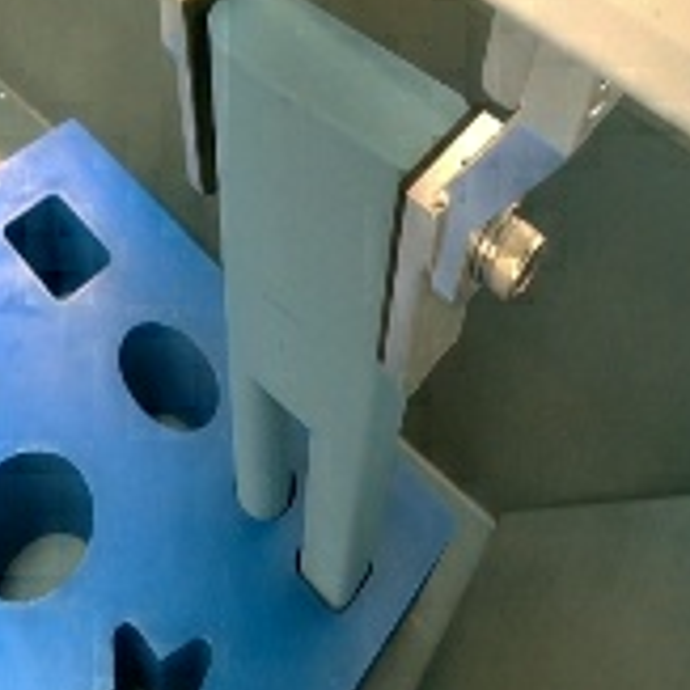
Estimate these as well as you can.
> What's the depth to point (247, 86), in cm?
The distance between the lens and point (247, 86) is 12.5 cm.
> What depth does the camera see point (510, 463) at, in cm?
The photo places point (510, 463) at a depth of 30.3 cm.
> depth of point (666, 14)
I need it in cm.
By my estimate, point (666, 14) is 7.0 cm from the camera.
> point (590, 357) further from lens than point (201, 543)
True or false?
true
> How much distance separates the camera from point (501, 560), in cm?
From the viewpoint of this photo, point (501, 560) is 29.4 cm away.
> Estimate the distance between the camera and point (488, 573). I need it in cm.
In camera coordinates, point (488, 573) has a depth of 29.3 cm.
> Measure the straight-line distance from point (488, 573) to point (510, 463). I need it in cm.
A string stretched from point (488, 573) to point (510, 463) would measure 3.8 cm.
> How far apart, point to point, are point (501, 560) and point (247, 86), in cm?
The straight-line distance between point (501, 560) and point (247, 86) is 21.9 cm.
